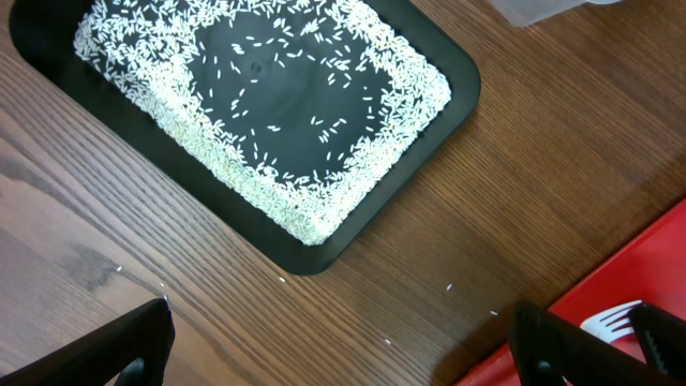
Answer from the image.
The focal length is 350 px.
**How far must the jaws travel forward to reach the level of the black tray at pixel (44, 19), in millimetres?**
approx. 200 mm

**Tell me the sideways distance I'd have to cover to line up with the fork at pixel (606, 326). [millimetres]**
right: 210 mm

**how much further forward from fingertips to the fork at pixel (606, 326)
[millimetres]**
approx. 130 mm

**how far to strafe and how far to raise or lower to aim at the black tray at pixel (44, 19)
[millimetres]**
left: 210 mm / up: 75 mm

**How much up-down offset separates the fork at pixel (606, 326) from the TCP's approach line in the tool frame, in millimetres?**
down: 144 mm

